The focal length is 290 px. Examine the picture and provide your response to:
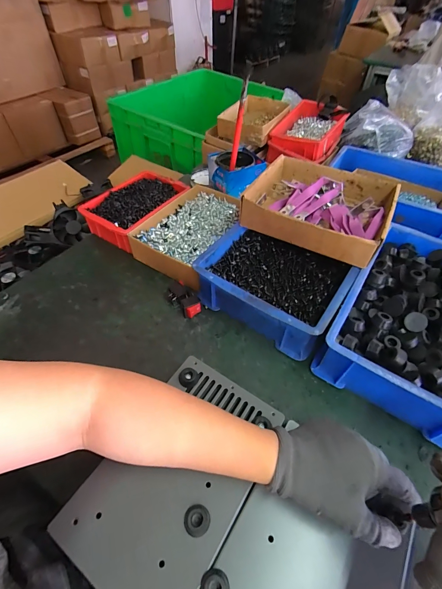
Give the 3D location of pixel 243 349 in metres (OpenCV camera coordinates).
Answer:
(0.033, 0.082, 0.426)

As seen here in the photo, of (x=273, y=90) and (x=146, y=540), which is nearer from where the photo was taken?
(x=146, y=540)

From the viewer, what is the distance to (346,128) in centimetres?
81.7

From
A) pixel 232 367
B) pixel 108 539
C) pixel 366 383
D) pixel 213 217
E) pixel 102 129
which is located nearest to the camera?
pixel 108 539

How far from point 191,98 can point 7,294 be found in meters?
1.236

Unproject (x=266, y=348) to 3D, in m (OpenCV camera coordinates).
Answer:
(0.067, 0.080, 0.428)

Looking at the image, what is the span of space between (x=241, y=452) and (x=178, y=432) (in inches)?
2.45

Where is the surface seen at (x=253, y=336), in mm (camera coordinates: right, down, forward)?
(49, 65, 439)

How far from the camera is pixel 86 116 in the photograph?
209.1cm

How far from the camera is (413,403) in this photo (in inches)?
12.73

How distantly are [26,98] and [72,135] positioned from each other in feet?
1.098

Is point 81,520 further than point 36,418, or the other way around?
point 81,520

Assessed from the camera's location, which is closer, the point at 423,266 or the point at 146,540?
the point at 146,540

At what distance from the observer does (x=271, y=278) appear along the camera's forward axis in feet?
1.511

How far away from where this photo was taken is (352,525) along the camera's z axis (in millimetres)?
253

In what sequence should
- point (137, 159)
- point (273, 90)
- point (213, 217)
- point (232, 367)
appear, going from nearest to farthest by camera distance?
1. point (232, 367)
2. point (213, 217)
3. point (137, 159)
4. point (273, 90)

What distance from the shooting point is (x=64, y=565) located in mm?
322

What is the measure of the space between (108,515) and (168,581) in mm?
81

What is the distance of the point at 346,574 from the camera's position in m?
0.267

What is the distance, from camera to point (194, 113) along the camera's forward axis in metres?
1.375

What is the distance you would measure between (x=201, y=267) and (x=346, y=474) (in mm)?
299

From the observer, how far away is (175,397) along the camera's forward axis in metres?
0.281

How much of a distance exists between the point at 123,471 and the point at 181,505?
0.072 m
